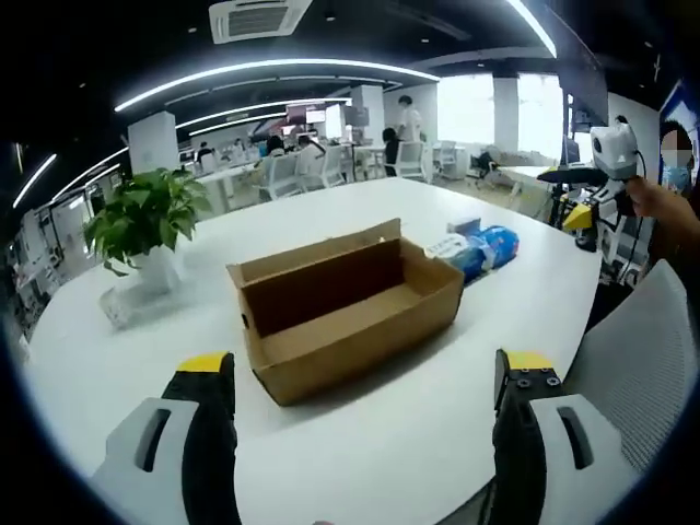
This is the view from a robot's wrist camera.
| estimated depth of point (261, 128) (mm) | 5210 |
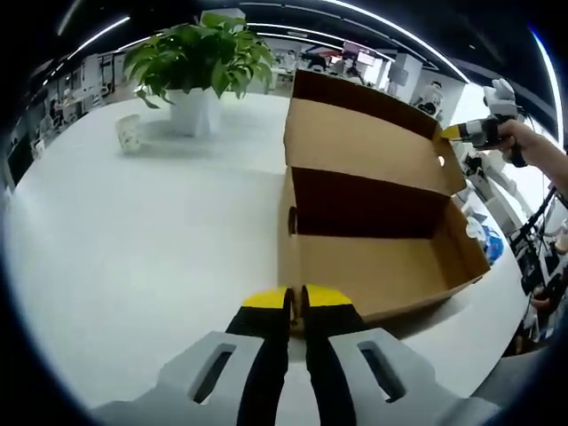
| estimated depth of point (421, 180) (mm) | 239 |
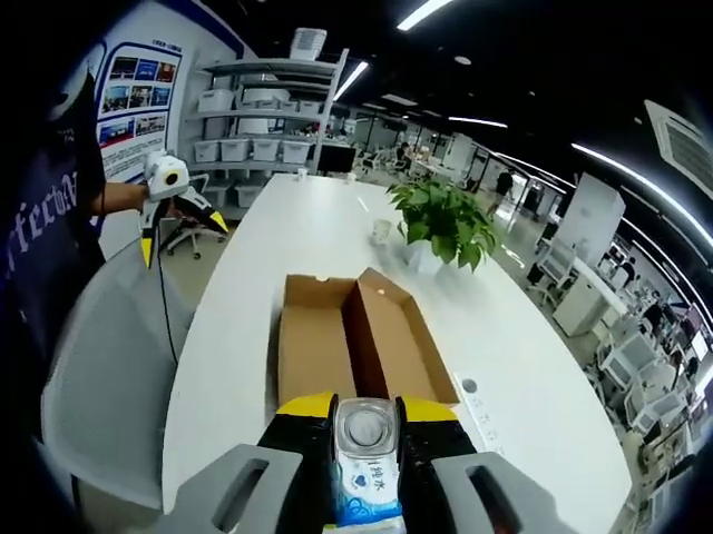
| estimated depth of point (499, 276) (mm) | 973 |
